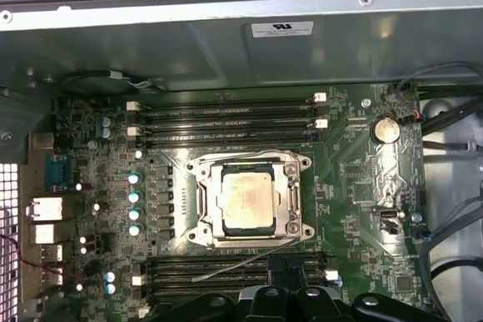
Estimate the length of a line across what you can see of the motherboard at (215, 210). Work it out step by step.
Physical span ≈ 28.7 cm
Opposite edges: (57, 220), (424, 198)
Apparent span = √((424 - 57)² + (220 - 198)²) = 368 px
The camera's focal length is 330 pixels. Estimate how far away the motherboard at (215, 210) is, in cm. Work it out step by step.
Depth = focal length × physical span / apparent span = 330 × 28.7 / 368 = 25.7 cm
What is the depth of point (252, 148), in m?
0.27
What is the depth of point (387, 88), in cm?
27.2
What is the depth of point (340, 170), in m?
0.27
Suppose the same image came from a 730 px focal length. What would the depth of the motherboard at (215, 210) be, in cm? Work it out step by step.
Depth = focal length × physical span / apparent span = 730 × 28.7 / 368 = 56.9 cm
